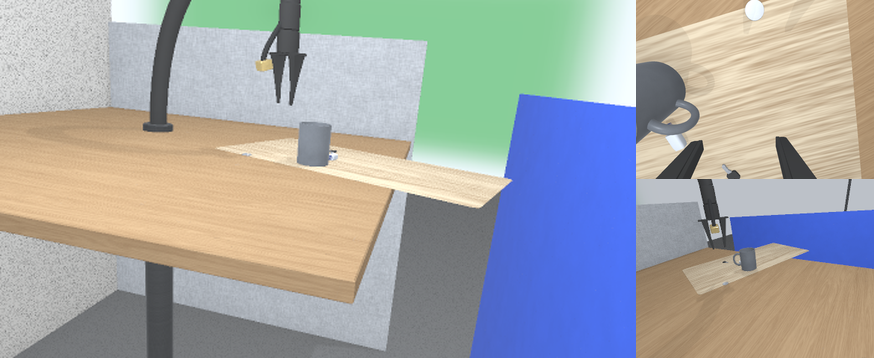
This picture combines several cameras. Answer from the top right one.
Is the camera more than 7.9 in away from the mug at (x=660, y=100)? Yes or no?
no
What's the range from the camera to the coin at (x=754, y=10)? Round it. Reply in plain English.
As far as I can tell, the coin at (x=754, y=10) is 7 in from the camera.
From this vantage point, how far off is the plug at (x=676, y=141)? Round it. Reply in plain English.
The camera sees the plug at (x=676, y=141) at a depth of 9 in.
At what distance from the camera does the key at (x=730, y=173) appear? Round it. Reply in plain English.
The key at (x=730, y=173) lies at roughly 10 in from the camera.
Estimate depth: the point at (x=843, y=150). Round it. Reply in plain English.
The z-distance from the camera to the point at (x=843, y=150) is 10 in.
